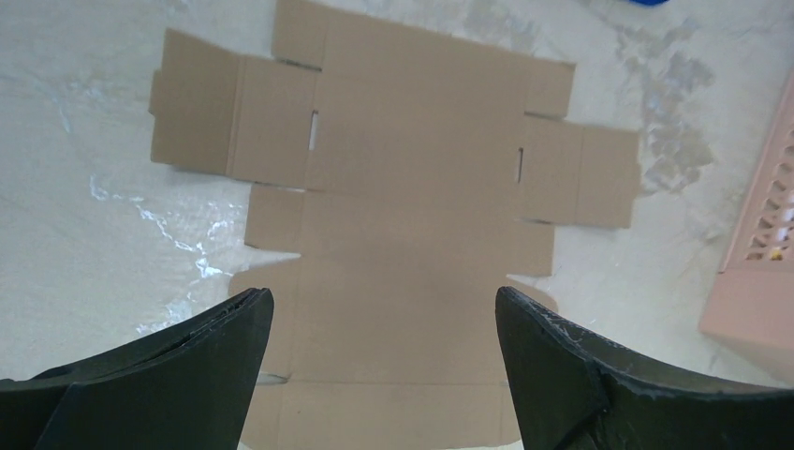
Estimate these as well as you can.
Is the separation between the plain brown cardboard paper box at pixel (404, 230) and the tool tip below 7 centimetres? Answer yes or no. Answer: no
